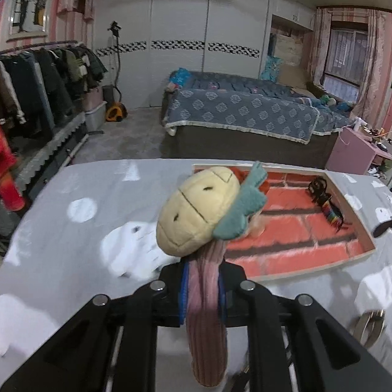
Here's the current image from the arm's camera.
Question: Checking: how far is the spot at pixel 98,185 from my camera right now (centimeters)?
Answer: 35.7 cm.

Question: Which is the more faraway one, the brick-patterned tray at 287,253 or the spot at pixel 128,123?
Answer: The spot at pixel 128,123, I'd say.

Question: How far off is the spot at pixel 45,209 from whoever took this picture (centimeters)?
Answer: Roughly 29.0 cm.

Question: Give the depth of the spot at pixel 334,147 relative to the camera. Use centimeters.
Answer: Its depth is about 157.5 cm.

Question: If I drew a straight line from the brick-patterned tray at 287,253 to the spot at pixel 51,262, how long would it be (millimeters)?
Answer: Straight line: 373 mm.

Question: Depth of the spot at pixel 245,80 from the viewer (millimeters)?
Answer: That's 2676 mm.

